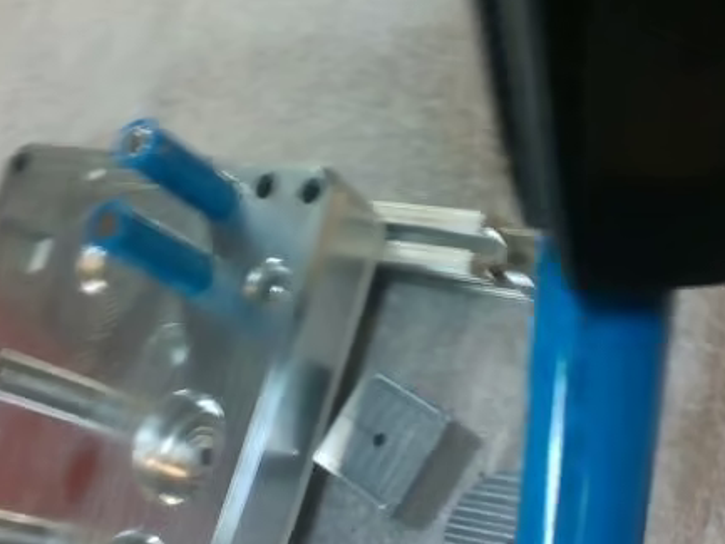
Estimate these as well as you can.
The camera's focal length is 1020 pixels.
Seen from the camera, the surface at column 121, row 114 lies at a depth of 53.2 centimeters.
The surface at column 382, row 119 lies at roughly 44.3 centimeters from the camera.
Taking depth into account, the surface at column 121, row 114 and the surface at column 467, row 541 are 30.9 centimeters apart.
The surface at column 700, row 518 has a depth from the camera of 31.7 centimeters.
